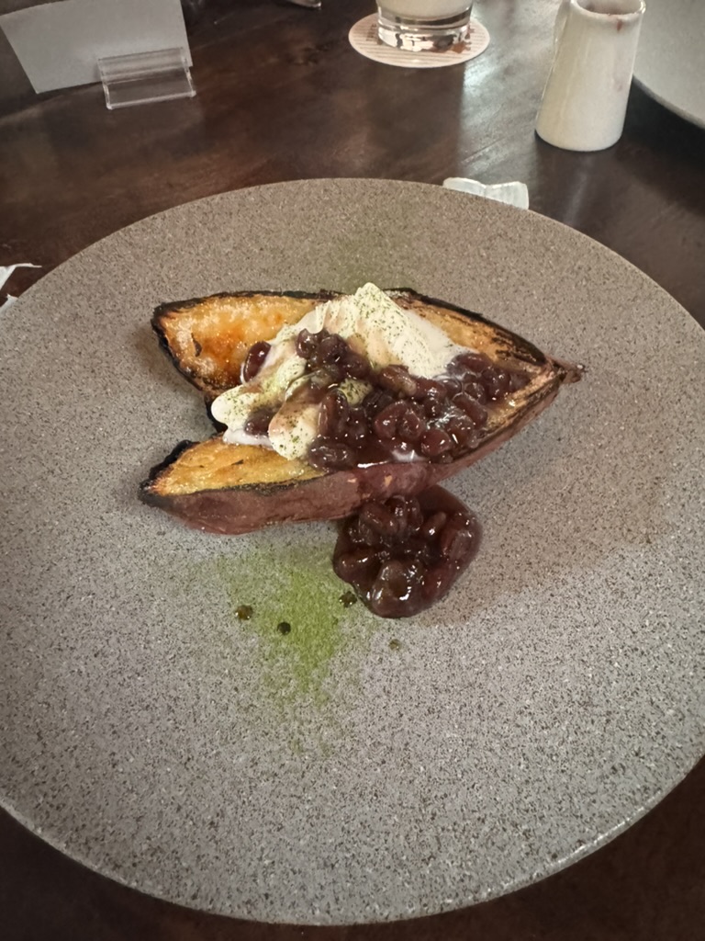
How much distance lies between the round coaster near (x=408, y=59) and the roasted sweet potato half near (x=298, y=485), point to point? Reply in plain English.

About 36.6 centimetres apart.

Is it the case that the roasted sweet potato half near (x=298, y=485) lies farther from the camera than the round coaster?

no

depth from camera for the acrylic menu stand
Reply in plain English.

59.3 centimetres, roughly.

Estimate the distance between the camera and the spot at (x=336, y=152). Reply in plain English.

That's 55.4 centimetres.

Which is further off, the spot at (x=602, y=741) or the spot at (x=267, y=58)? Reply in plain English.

The spot at (x=267, y=58) sits farther back.

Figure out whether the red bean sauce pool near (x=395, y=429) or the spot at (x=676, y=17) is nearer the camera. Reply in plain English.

The red bean sauce pool near (x=395, y=429), it seems.

